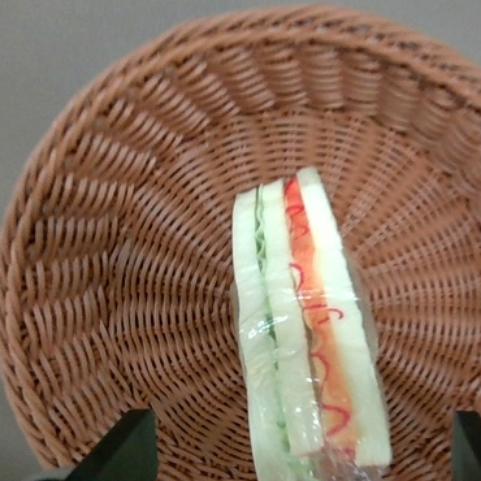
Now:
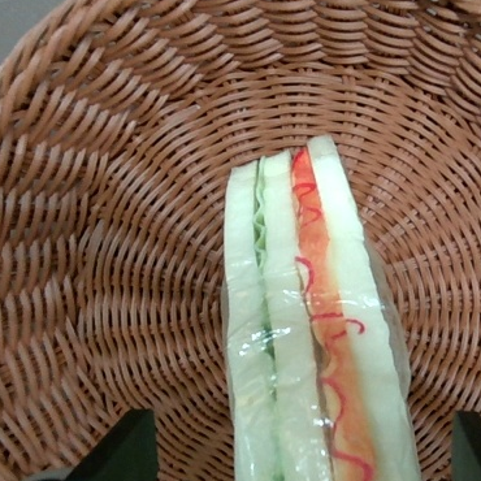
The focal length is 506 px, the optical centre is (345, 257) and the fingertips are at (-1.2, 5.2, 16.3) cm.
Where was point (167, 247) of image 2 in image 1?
[183, 260]
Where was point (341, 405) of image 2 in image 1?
[326, 371]
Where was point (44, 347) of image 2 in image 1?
[84, 345]
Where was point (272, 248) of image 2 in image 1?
[271, 257]
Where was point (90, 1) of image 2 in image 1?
[125, 70]
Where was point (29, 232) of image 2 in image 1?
[72, 250]
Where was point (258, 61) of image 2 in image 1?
[255, 107]
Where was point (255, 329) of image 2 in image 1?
[260, 318]
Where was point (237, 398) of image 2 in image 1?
[248, 369]
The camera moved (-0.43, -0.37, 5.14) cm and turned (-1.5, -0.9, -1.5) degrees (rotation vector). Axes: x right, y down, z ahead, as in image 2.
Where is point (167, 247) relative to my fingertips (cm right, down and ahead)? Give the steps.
Match in image 1: (183, 260)
Lens distortion: small
Without the rotation = (183, 260) rotated by (1.5, 0.9, 1.5) degrees = (192, 243)
Parallax in x = 192 − 167 = 25 px
Pixels from centre = 192 − 345 = -153 px
Depth = (focal length × move right − pixels from centre × move ahead) ÷ parallax = (506 × (-0.43) − (-153) × 5.14) ÷ 25 = (-217.58 − (-786.42)) ÷ 25 = 568.84 ÷ 25 = 22.8 cm
Right of the camera = (x − centre x) × depth ÷ focal length = (167 − 345) × 22.8 ÷ 506 = -8.0 cm
Down from the camera = (y − centre y) × depth ÷ focal length = (247 − 257) × 22.8 ÷ 506 = -0.5 cm
Offset = (right, down, depth) − fingertips = (-8.0, -0.5, 22.8) − (-1.2, 5.2, 16.3) = (-6.8, -5.7, 6.5) cm
Would closing now pinch that exact spot? no
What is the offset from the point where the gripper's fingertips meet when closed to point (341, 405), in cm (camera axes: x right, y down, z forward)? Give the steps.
Match in image 1: (326, 371)
Lens distortion: small
Without the rotation = (326, 371) rotated by (1.5, 0.9, 1.5) degrees = (331, 357)
Parallax in y = 357 − 405 = -48 px
Pixels from centre = 357 − 257 = 100 px
Depth = (focal length × move down − pixels from centre × move ahead) ÷ parallax = (506 × (-0.37) − 100 × 5.14) ÷ (-48) = (-187.22 − 514) ÷ (-48) = -701.22 ÷ (-48) = 14.6 cm
Right of the camera = (x − centre x) × depth ÷ focal length = (341 − 345) × 14.6 ÷ 506 = -0.1 cm
Down from the camera = (y − centre y) × depth ÷ focal length = (405 − 257) × 14.6 ÷ 506 = 4.3 cm
Offset = (right, down, depth) − fingertips = (-0.1, 4.3, 14.6) − (-1.2, 5.2, 16.3) = (1.1, -0.9, -1.7) cm
Would closing now pinch that exact spot? maybe
